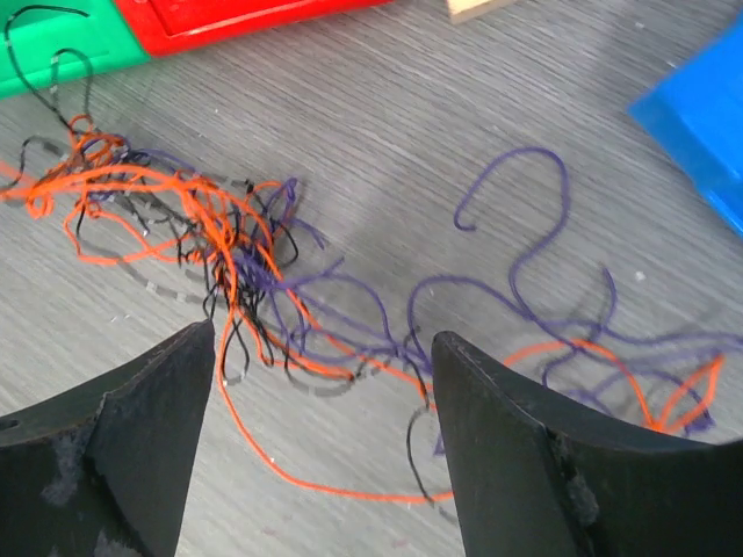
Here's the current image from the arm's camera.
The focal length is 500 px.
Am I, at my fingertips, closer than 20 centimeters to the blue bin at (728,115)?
yes
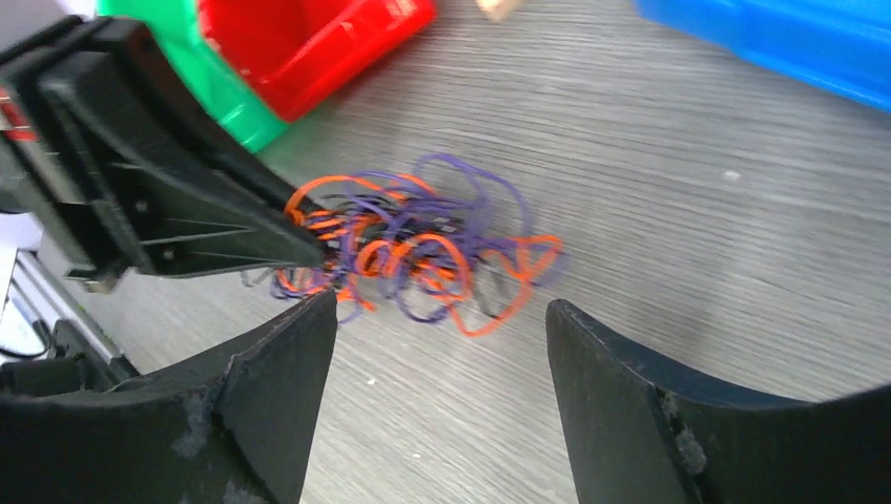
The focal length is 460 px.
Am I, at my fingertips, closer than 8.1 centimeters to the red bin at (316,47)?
no
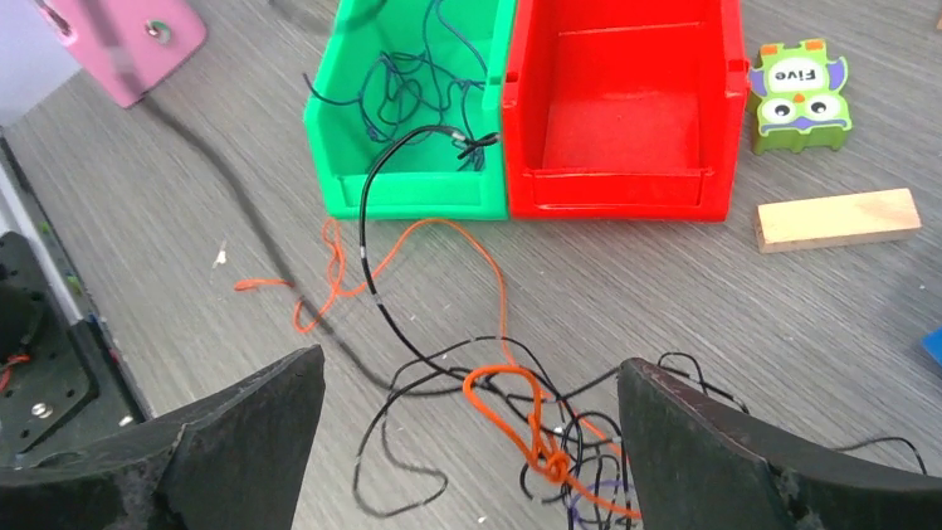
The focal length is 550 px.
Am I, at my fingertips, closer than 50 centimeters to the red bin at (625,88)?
yes
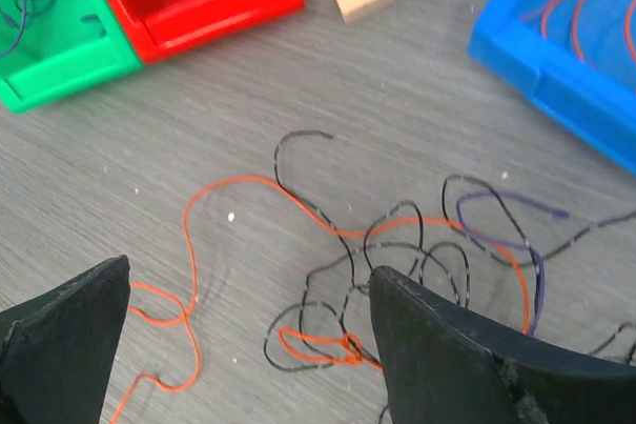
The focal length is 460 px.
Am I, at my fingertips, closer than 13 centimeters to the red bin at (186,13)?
no
